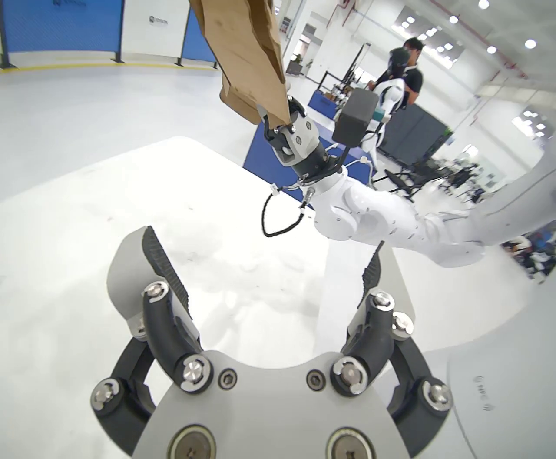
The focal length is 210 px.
Which of these is closer to the viewer: the spot at pixel <225, 161> or the spot at pixel <408, 374>? The spot at pixel <408, 374>.
The spot at pixel <94, 63>: less than 400 cm from camera? Yes.
Need the farther of the spot at pixel <451, 198> and the spot at pixel <420, 278> from the camera. The spot at pixel <451, 198>.
Give an estimate of the distance between the spot at pixel <451, 198> and the spot at pixel <225, 161>. Answer in centimetres. 679 cm.
Let me check the distance from the spot at pixel <94, 63> to the spot at pixel <420, 278>. Answer in centimetres. 473 cm.
